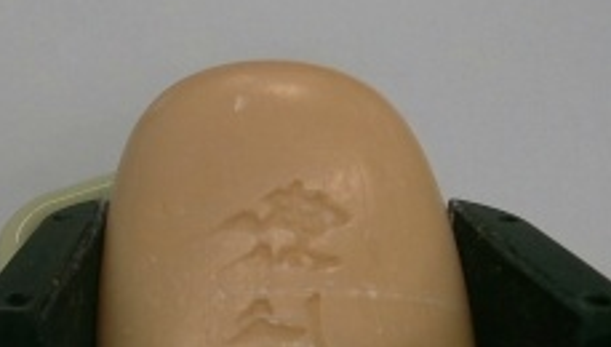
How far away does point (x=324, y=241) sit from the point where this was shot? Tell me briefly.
Looks like 8.1 cm.
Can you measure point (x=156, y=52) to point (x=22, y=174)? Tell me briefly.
Straight line: 7.8 cm.
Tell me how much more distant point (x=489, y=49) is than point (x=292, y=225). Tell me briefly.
Approximately 18.7 cm.
